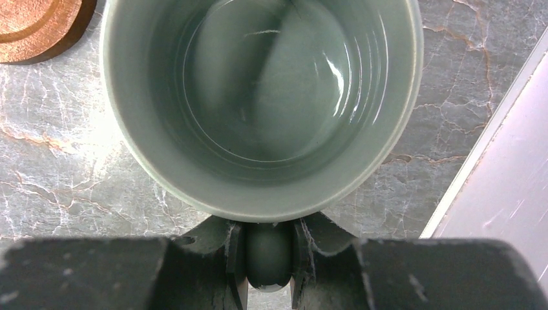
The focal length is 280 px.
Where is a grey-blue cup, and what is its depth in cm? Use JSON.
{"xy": [261, 88], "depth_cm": 15.6}
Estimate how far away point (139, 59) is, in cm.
9.3
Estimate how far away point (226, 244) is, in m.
0.071
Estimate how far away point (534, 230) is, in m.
0.198
